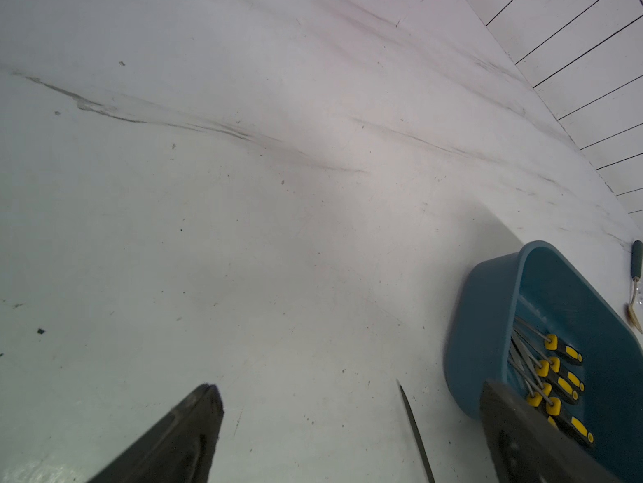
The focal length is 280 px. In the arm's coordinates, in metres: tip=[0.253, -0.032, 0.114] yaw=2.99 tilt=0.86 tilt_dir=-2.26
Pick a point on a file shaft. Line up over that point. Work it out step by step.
File shaft: pixel (415, 429)
Going straight down, the gripper lands at: (261, 353)
Gap right in the picture ~ 0.128 m
Gap up in the picture ~ -0.063 m
Picture right, in the arm's axes = (cos(yaw), sin(yaw)) = (cos(2.99), sin(2.99)) = (-0.989, 0.151)
Picture up, in the arm's axes = (-sin(yaw), cos(yaw)) = (-0.151, -0.989)
Move = gap right * picture right + gap up * picture up = 0.128 * (-0.989, 0.151) + (-0.063) * (-0.151, -0.989) = (-0.117, 0.082) m
Goal = tip + move = (0.253, -0.032) + (-0.117, 0.082) = (0.136, 0.050) m
Length of the move = sqrt((-0.117)**2 + 0.082**2) = 0.143 m
Already lined up (within 0.02 m)? 0.143 >= 0.02, so no
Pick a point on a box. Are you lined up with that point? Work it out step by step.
Box: pixel (485, 331)
Going straight down, the gripper lands at: (261, 353)
Gap right in the picture ~ 0.168 m
Gap up in the picture ~ 0.009 m
Picture right, in the arm's axes = (cos(yaw), sin(yaw)) = (cos(2.99), sin(2.99)) = (-0.989, 0.151)
Picture up, in the arm's axes = (-sin(yaw), cos(yaw)) = (-0.151, -0.989)
Move = gap right * picture right + gap up * picture up = 0.168 * (-0.989, 0.151) + 0.009 * (-0.151, -0.989) = (-0.168, 0.016) m
Goal = tip + move = (0.253, -0.032) + (-0.168, 0.016) = (0.085, -0.016) m
Length of the move = sqrt((-0.168)**2 + 0.016**2) = 0.169 m
Lined up (within 0.02 m)? 0.169 >= 0.02, so no
